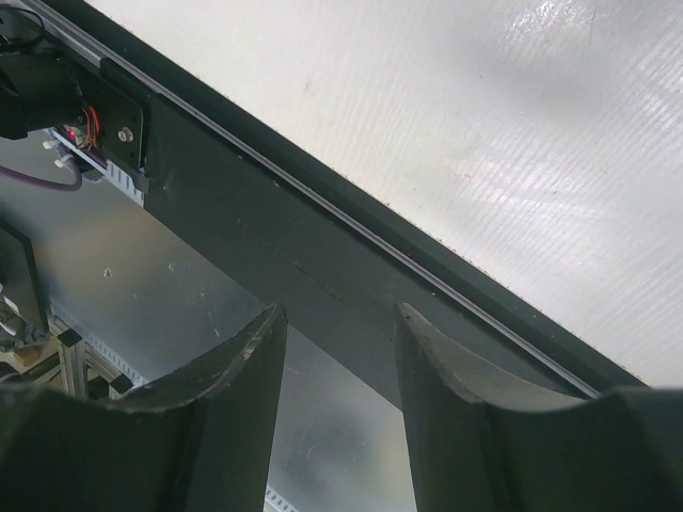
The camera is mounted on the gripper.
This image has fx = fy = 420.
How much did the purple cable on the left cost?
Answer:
I can't tell from the photo how much the purple cable cost.
Who is nearer to the camera, point x=529, y=312 or point x=616, y=125? Reply in plain English.
Answer:
Between point x=529, y=312 and point x=616, y=125, the one closer to the camera is point x=616, y=125.
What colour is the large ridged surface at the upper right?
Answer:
The large ridged surface is whitish grey.
As seen in the photo, which lies farther from the camera: point x=638, y=353 or the dark rail at x=267, y=235? Reply in plain English.
Answer:
Of point x=638, y=353 and the dark rail at x=267, y=235, the more distant from the viewpoint is the dark rail at x=267, y=235.
How far does the camera sit from point x=355, y=168? Reply in plain English.
Answer:
Point x=355, y=168 lies at roughly 296 mm from the camera.
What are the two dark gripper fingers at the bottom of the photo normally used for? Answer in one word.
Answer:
Grasping
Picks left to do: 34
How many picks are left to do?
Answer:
There are 34 picks left to do.
